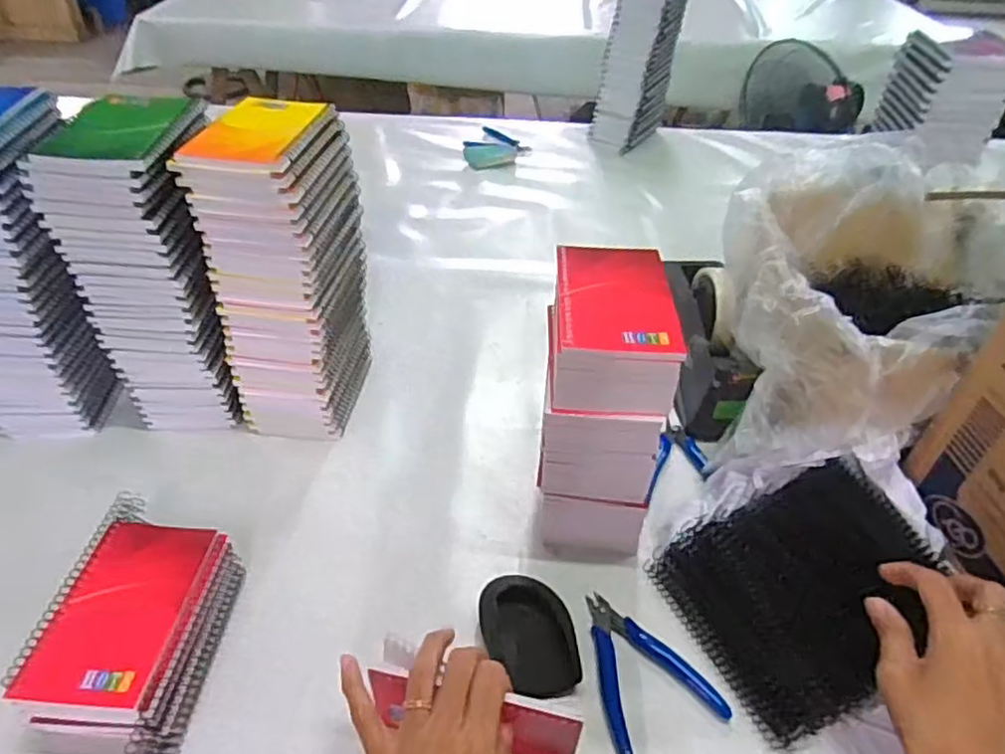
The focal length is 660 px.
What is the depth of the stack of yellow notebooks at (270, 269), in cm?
61.7
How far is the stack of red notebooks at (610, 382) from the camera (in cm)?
54.8
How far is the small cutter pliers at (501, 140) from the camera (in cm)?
119.3
